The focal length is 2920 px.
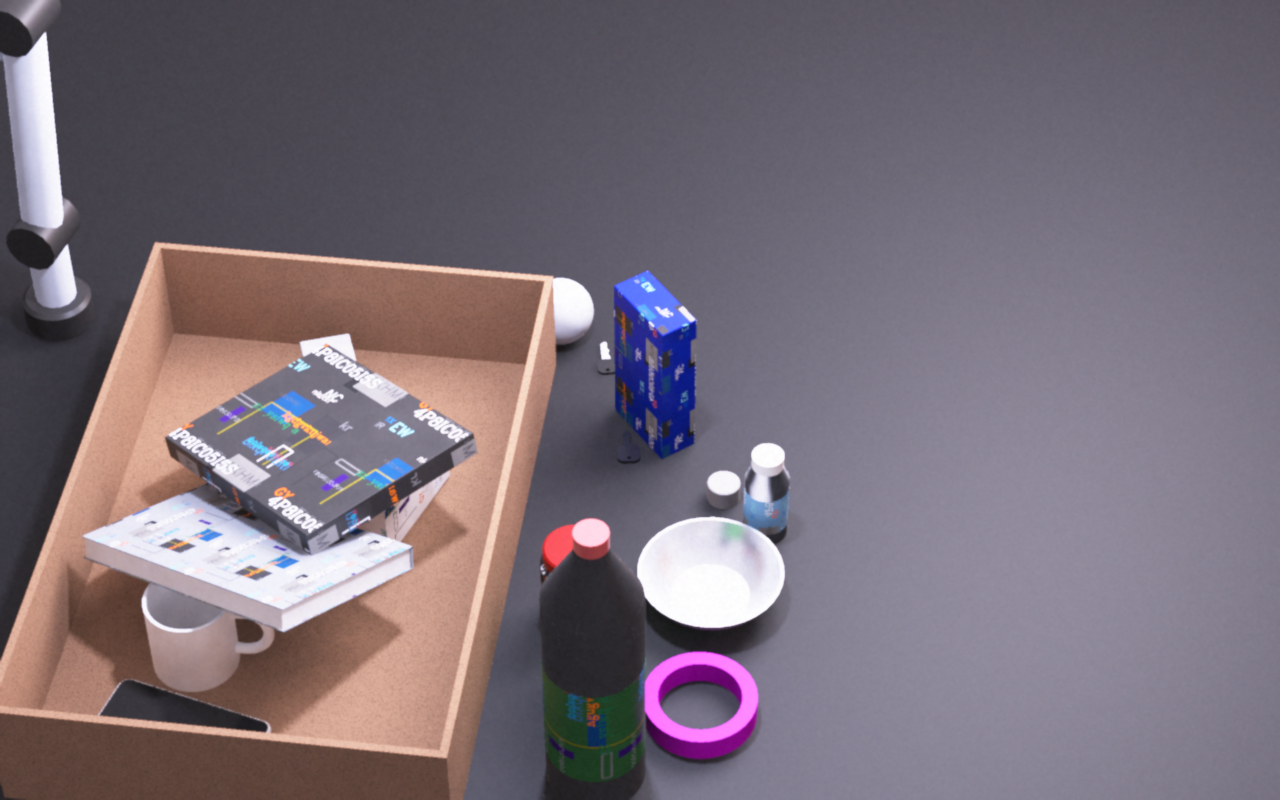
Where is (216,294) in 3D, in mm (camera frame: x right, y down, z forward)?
(-425, -106, 2927)

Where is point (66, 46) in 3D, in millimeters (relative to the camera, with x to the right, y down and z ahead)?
(-652, -402, 3313)

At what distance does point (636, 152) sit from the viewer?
3179 mm

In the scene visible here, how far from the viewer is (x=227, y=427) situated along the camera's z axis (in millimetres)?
2747

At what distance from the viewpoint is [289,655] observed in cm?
267.1

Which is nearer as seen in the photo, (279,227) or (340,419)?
(340,419)

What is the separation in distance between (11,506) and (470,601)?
46.4 centimetres

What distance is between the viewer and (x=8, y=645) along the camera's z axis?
2.527m

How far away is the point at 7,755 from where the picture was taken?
2.516 m

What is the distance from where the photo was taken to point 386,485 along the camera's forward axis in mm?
2636

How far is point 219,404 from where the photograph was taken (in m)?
2.901

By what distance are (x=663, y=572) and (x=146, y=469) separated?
52.2 cm

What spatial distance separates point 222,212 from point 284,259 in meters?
0.256

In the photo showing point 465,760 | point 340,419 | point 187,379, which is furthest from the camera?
point 187,379

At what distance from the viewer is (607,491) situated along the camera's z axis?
9.252 ft

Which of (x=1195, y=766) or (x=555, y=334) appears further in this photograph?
(x=555, y=334)

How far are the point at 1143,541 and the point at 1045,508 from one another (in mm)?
99

